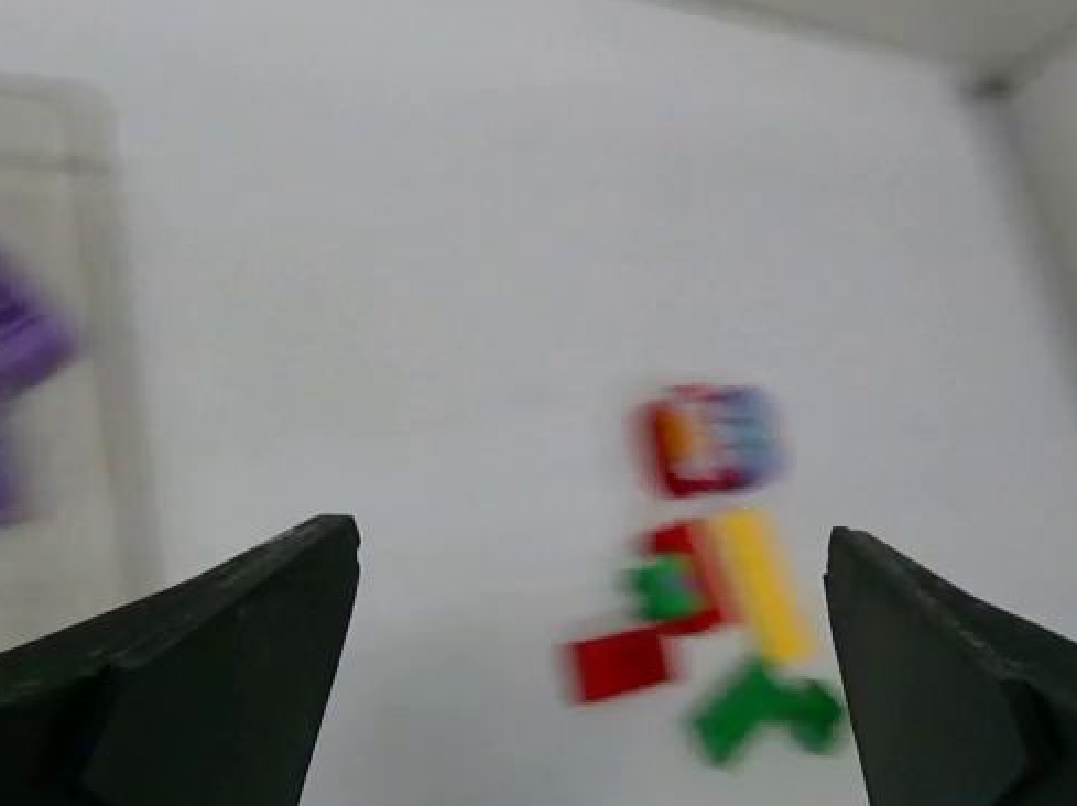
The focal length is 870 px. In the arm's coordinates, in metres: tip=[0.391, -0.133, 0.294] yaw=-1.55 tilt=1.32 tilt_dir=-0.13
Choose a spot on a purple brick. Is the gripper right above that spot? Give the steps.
Purple brick: at (20, 338)
Spot straight below the gripper: (274, 698)
Gap right in the image: about -0.124 m
Gap up in the image: about 0.130 m
Image right, in the arm's axes = (cos(yaw), sin(yaw)) = (cos(-1.55), sin(-1.55)) = (0.021, -1.000)
Image up, in the arm's axes = (-sin(yaw), cos(yaw)) = (1.000, 0.021)
Move = gap right * image right + gap up * image up = -0.124 * (0.021, -1.000) + 0.130 * (1.000, 0.021) = (0.127, 0.127) m
Goal = tip + move = (0.391, -0.133) + (0.127, 0.127) = (0.518, -0.006) m
Length of the move = sqrt(0.127^2 + 0.127^2) = 0.180 m
Lined up (within 0.02 m)? 0.180 >= 0.02, so no
